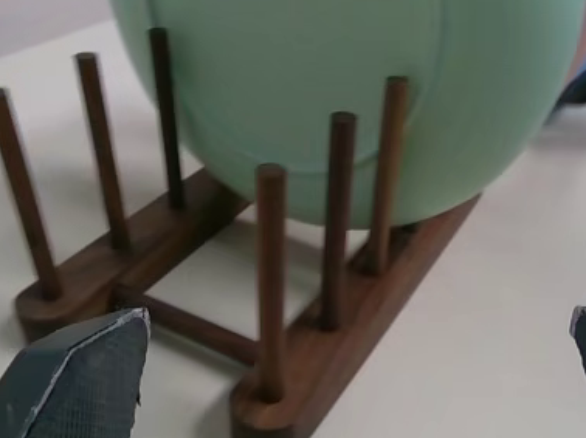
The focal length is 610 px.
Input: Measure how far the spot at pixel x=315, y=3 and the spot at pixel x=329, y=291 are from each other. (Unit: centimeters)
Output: About 9.9cm
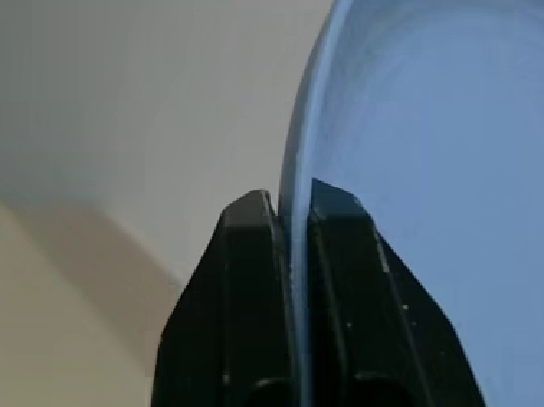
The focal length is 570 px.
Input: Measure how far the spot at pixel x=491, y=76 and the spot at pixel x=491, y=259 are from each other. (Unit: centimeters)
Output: About 4.5cm
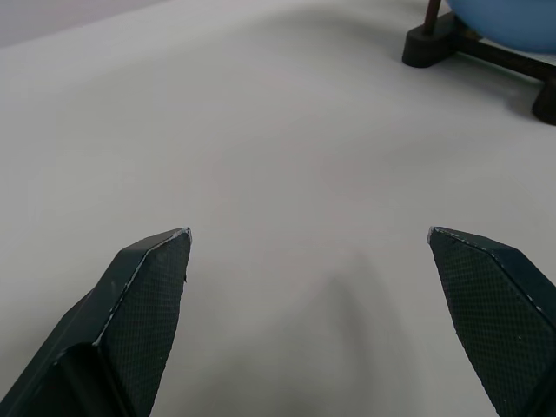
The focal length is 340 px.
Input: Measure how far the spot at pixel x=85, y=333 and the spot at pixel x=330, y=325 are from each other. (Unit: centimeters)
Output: About 8.1cm
